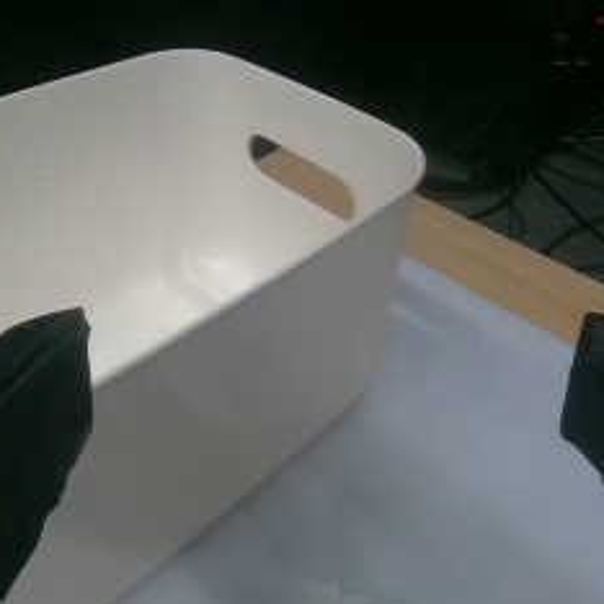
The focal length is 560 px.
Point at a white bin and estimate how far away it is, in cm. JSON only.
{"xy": [78, 194], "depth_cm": 32.1}
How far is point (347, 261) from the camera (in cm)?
20.5
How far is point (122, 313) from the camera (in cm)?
36.9
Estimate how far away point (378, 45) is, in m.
1.324
